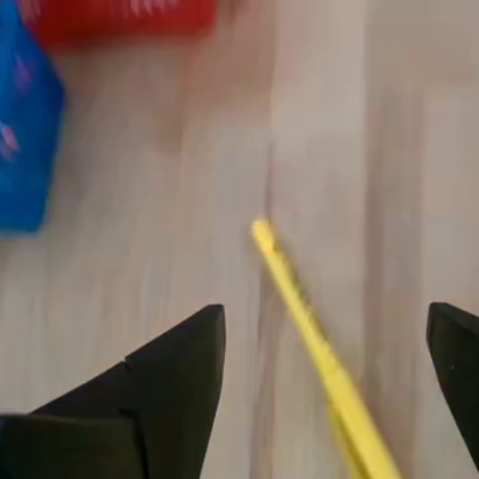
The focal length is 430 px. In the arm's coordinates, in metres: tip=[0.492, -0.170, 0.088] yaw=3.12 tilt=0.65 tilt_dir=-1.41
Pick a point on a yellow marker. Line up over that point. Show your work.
Yellow marker: pixel (363, 446)
Going straight down, the gripper lands at: (333, 342)
Gap right in the image ~ 0.012 m
Gap up in the image ~ -0.043 m
Image right, in the arm's axes = (cos(yaw), sin(yaw)) = (cos(3.12), sin(3.12)) = (-1.000, 0.022)
Image up, in the arm's axes = (-sin(yaw), cos(yaw)) = (-0.022, -1.000)
Move = gap right * image right + gap up * image up = 0.012 * (-1.000, 0.022) + (-0.043) * (-0.022, -1.000) = (-0.011, 0.043) m
Target = tip + move = (0.492, -0.170) + (-0.011, 0.043) = (0.481, -0.127) m
Length of the move = sqrt((-0.011)**2 + 0.043**2) = 0.044 m
Lined up before the move (within 0.02 m)? 0.044 >= 0.02, so no
